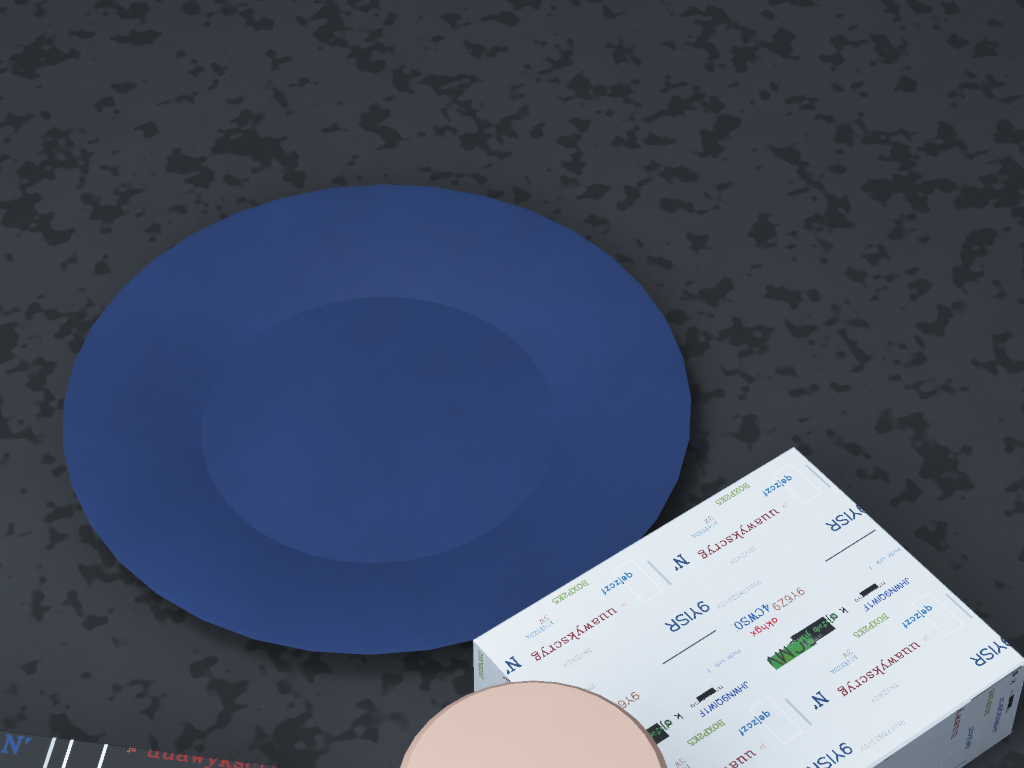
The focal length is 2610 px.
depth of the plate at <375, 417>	86.0cm
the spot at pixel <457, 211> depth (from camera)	91.0cm
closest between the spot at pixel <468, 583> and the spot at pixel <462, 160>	the spot at pixel <468, 583>
